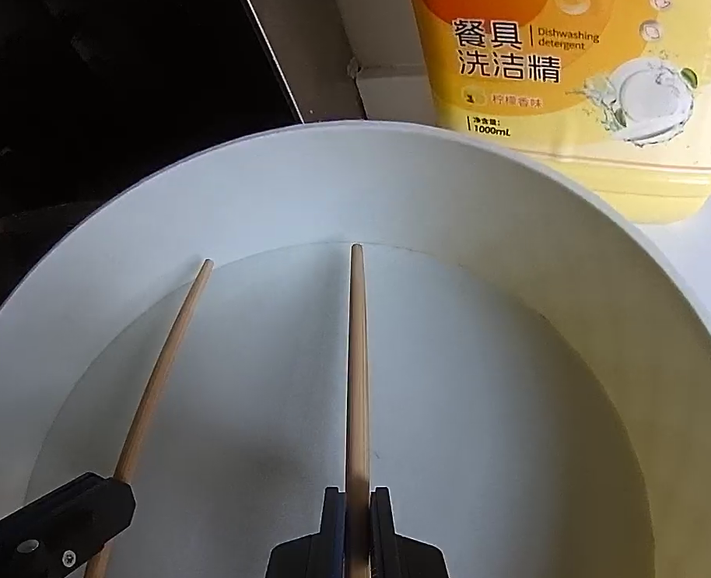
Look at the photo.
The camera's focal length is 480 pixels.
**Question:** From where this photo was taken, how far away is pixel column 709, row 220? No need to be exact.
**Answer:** 20 centimeters, roughly.

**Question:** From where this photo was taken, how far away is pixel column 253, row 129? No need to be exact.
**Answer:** 24 centimeters, roughly.

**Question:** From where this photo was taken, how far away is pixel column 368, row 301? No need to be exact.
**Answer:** 19 centimeters, roughly.

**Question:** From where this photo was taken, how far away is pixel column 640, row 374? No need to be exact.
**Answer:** 12 centimeters, roughly.

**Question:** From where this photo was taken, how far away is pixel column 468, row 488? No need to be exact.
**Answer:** 14 centimeters, roughly.

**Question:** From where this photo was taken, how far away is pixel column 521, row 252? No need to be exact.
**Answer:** 16 centimeters, roughly.

